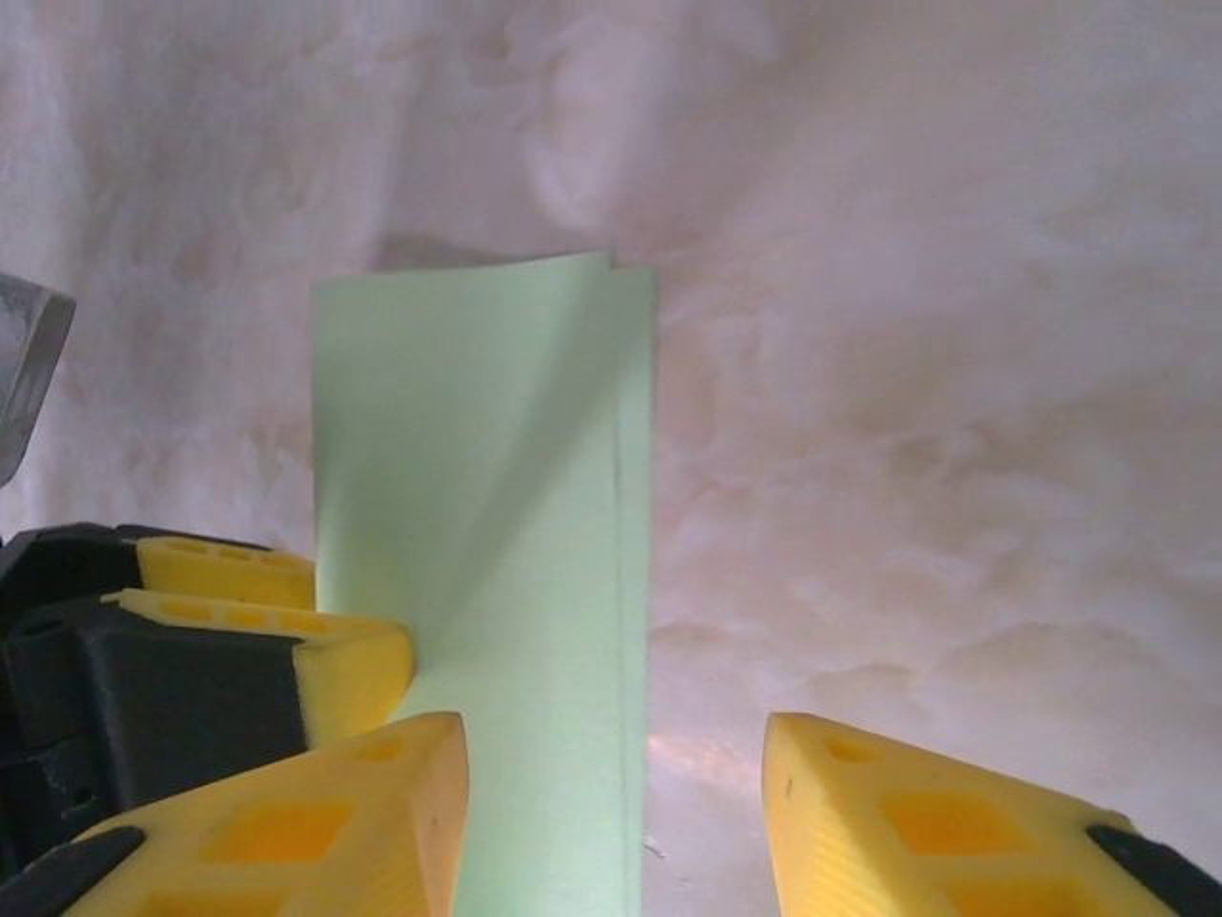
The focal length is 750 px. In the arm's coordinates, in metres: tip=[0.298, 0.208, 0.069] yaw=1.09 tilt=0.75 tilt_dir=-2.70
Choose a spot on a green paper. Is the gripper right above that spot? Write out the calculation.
Green paper: pixel (485, 392)
Going straight down, the gripper lands at: (804, 646)
Error right in the picture ≈ -0.081 m
Error up in the picture ≈ 0.051 m
Picture right, in the arm's axes = (cos(yaw), sin(yaw)) = (cos(1.09), sin(1.09)) = (0.462, 0.887)
Picture up, in the arm's axes = (-sin(yaw), cos(yaw)) = (-0.887, 0.462)
Move = error right × picture right + error up × picture up = -0.081 × (0.462, 0.887) + 0.051 × (-0.887, 0.462) = (-0.083, -0.048) m
Target = tip + move = (0.298, 0.208) + (-0.083, -0.048) = (0.215, 0.160) m
Length of the move = √((-0.083)² + (-0.048)²) = 0.096 m
Lined up (within 0.02 m)? 0.096 ≥ 0.02, so no
